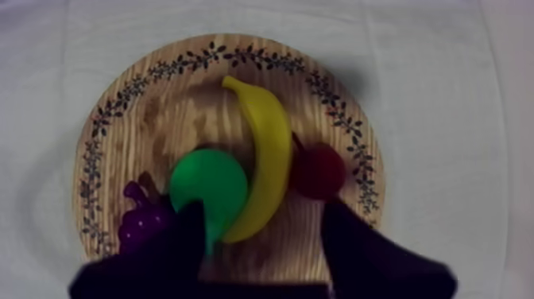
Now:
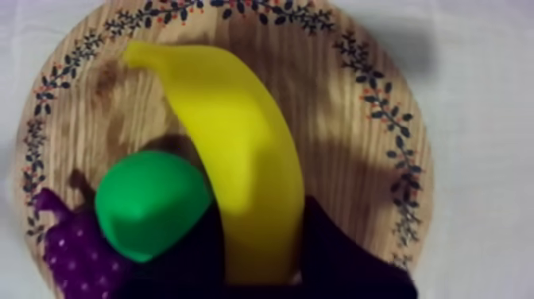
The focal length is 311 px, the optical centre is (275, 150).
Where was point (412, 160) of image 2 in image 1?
[365, 151]
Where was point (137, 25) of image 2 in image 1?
[173, 72]
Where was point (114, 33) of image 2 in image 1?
[155, 77]
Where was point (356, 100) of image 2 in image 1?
[323, 115]
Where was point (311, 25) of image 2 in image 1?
[290, 68]
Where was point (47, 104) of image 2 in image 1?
[103, 128]
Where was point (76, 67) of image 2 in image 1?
[127, 101]
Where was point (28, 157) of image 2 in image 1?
[86, 169]
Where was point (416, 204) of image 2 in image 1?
[372, 182]
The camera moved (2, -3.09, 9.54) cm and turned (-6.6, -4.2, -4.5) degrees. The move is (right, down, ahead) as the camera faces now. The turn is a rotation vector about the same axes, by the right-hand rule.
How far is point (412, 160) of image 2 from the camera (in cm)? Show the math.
Same point in image 1: (365, 151)
Lens distortion: too large to triangulate
Depth ≈ 18.7 cm
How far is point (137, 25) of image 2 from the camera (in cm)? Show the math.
Same point in image 1: (173, 72)
Lens distortion: too large to triangulate
Depth ≈ 17.5 cm
